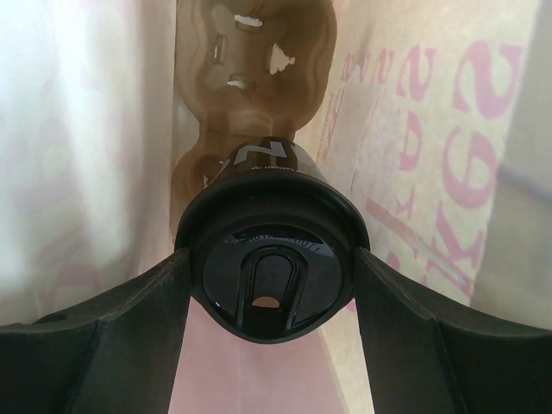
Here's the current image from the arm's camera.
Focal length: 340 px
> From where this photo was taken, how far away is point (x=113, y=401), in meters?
Estimated at 0.072 meters.
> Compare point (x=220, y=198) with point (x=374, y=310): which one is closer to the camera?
Should be point (x=374, y=310).
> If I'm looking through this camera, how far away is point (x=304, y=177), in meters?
0.138 meters.
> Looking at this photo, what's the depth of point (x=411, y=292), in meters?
Depth: 0.092 meters.
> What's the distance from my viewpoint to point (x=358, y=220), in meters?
It's about 0.144 meters away.
